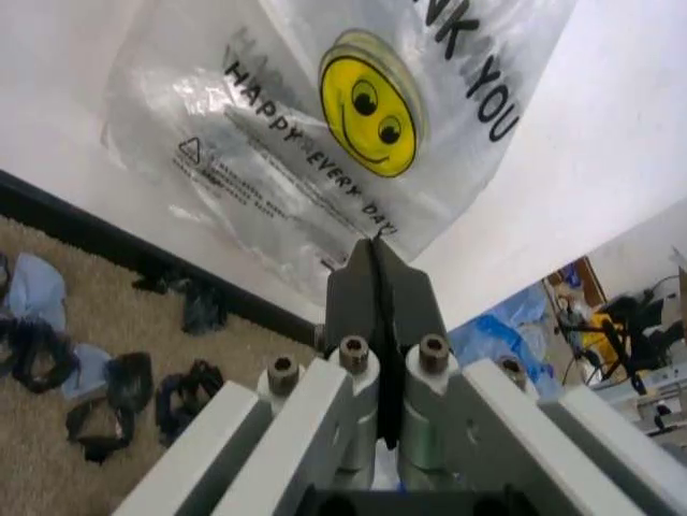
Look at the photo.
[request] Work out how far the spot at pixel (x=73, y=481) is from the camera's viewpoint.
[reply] 36 cm
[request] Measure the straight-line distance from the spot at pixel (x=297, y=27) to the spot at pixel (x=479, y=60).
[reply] 15 cm
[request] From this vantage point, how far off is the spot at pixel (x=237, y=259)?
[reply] 50 cm
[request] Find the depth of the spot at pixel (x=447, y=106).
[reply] 31 cm
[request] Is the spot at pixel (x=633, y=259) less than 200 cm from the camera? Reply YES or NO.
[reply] NO
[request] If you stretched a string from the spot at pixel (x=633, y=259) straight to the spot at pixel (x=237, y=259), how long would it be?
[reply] 401 cm
